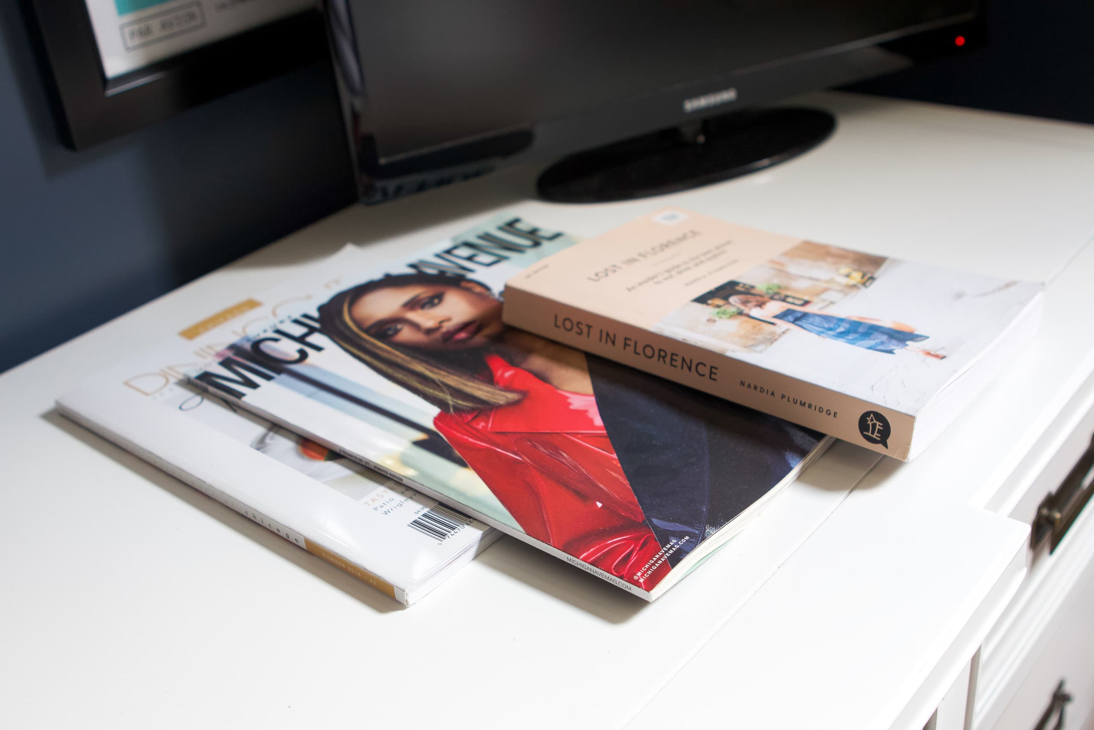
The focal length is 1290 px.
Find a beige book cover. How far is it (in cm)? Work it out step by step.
Position in the image: (783, 322)
Endpoints: (512, 278), (1007, 357)
Span in the image = √((1007 − 512)² + (357 − 278)²) = 501 px
Real span ≈ 24.7 cm
Distance from the camera = focal length × real span ÷ span in the image = 1290 × 24.7 ÷ 501 = 63.6 cm
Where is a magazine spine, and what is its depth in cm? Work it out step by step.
Position in the image: (429, 490)
Endpoints: (186, 379), (652, 599)
Span in the image = √((652 − 186)² + (599 − 379)²) = 515 px
Real span ≈ 23.2 cm
Distance from the camera = focal length × real span ÷ span in the image = 1290 × 23.2 ÷ 515 = 58.1 cm
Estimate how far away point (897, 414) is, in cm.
56.2
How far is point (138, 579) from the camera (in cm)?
56.8
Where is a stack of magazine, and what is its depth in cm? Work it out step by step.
Position in the image: (550, 394)
Endpoints: (78, 421), (1030, 335)
Span in the image = √((1030 − 78)² + (421 − 335)²) = 956 px
Real span ≈ 46.1 cm
Distance from the camera = focal length × real span ÷ span in the image = 1290 × 46.1 ÷ 956 = 62.2 cm
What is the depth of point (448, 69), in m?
0.78
